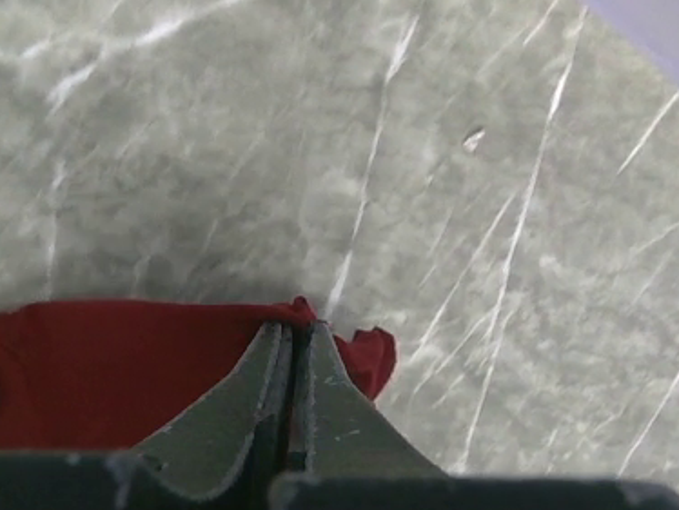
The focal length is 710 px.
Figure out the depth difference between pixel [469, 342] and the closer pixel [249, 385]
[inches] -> 11
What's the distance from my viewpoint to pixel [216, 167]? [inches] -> 11
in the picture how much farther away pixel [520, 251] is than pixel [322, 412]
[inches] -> 11
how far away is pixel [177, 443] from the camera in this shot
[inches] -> 3
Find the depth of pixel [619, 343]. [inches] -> 17
